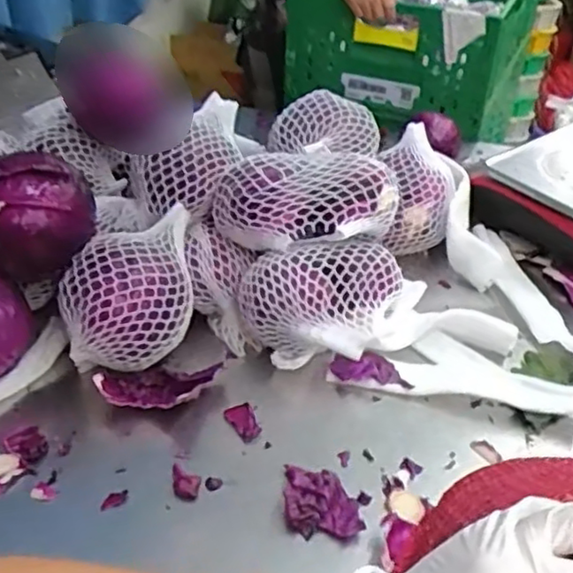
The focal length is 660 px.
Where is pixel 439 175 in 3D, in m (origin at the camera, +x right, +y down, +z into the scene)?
(0.212, -0.154, 0.912)

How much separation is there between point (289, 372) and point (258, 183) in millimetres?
216

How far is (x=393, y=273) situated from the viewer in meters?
0.786

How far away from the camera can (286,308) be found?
70.7 centimetres

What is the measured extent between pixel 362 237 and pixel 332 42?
945 mm

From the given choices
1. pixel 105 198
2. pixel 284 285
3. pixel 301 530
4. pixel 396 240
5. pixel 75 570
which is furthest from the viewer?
pixel 396 240

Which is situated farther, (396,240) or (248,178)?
(396,240)

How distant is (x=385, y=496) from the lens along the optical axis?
0.598 meters

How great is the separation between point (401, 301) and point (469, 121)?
0.728 metres

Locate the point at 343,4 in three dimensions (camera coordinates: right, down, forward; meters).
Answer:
(0.129, -0.639, 1.477)

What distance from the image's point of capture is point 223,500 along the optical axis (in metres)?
0.601

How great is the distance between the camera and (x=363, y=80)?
1.474 metres

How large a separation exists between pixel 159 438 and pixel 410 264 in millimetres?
451

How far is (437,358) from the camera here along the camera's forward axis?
2.463 feet

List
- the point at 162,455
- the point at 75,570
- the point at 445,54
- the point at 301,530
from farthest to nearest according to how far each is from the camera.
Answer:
1. the point at 445,54
2. the point at 162,455
3. the point at 301,530
4. the point at 75,570

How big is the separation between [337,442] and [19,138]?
1.954 ft

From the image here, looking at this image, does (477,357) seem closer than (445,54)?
Yes

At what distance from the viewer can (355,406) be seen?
70.7 cm

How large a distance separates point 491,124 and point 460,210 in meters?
0.780

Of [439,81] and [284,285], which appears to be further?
[439,81]

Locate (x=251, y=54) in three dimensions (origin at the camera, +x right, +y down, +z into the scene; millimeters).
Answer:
(-130, -863, 2432)

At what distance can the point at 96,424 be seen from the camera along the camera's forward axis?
0.678 m

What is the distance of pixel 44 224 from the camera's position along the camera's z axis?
656mm
